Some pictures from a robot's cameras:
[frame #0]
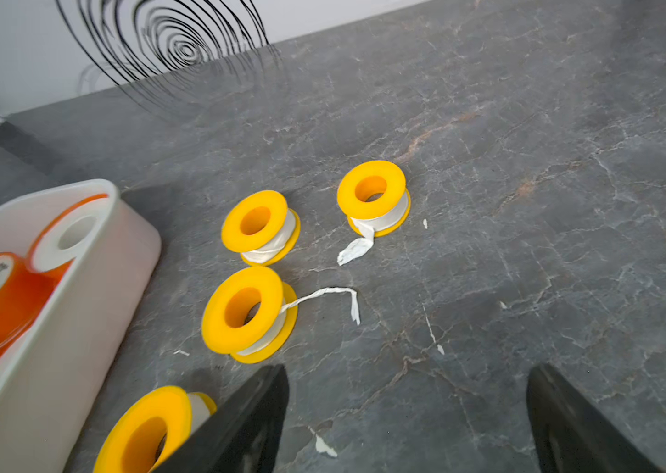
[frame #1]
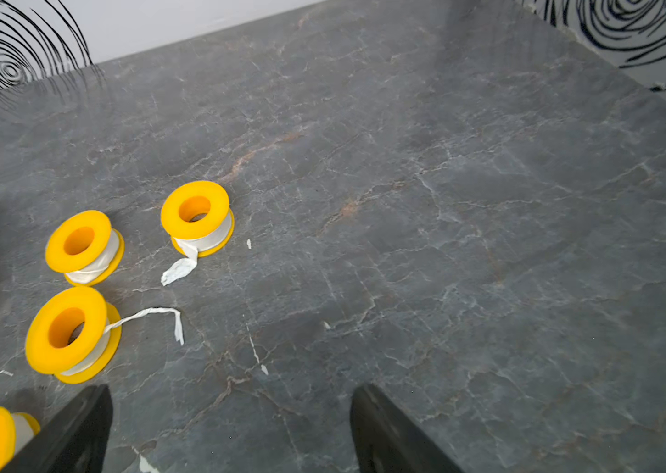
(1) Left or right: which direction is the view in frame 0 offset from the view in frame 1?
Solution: left
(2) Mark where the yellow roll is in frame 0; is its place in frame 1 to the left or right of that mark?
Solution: left
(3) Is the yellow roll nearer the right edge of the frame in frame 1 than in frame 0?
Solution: no
